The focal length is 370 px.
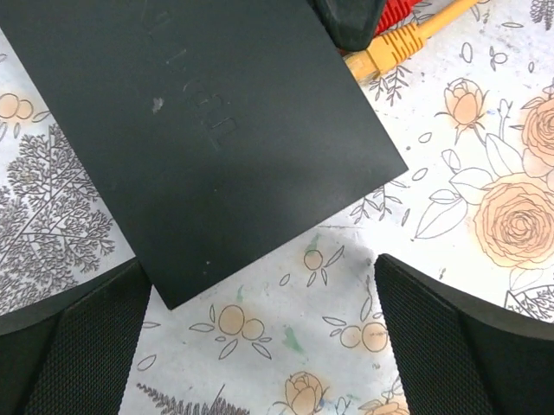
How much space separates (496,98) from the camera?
0.16 meters

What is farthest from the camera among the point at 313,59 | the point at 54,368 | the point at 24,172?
the point at 24,172

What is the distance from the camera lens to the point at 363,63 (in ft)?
0.46

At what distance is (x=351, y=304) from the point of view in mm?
157

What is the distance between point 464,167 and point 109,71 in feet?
0.47

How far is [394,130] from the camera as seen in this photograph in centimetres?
15.7

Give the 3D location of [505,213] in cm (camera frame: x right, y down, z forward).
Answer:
(9.6, 0.2, 15.7)

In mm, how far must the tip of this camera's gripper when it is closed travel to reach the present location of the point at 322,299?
31

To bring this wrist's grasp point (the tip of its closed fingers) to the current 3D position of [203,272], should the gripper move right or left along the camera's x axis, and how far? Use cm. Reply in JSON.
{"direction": "left", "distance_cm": 2.1}

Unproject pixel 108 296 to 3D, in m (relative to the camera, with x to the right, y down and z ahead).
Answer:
(-0.049, 0.026, 0.106)

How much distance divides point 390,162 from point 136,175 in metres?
0.09

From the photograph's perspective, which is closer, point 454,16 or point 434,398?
point 434,398

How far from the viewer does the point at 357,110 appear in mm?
130

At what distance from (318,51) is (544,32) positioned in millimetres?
102

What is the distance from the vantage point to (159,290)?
5.20 inches

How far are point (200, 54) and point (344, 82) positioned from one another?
0.170 feet

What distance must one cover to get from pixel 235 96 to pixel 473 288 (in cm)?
12.5

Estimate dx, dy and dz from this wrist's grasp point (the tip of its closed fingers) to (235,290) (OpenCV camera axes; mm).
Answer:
(-13, 15, 8)

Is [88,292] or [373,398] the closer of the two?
[88,292]

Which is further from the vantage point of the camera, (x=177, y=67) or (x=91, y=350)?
(x=177, y=67)

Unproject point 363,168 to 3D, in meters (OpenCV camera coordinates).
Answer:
(0.030, -0.014, 0.130)

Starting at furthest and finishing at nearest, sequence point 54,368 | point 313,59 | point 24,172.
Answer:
point 24,172, point 313,59, point 54,368

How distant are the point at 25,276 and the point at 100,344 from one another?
0.08 m

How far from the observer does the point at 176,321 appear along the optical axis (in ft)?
0.52

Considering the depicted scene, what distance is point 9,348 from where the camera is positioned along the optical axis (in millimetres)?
65

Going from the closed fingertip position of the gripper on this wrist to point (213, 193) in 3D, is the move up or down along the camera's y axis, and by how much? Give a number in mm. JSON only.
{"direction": "up", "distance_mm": 25}

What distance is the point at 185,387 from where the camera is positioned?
15.7 centimetres
